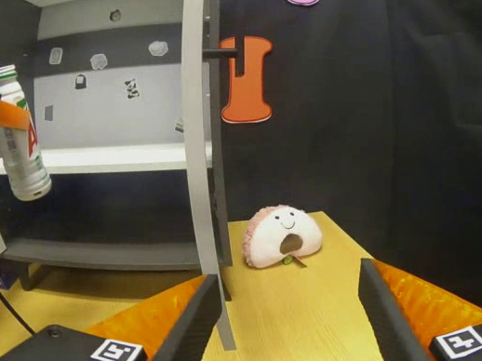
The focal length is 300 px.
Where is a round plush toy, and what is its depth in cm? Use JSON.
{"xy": [284, 234], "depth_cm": 68.5}
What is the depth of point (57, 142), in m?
0.634
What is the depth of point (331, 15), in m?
0.983
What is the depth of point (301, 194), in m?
1.024
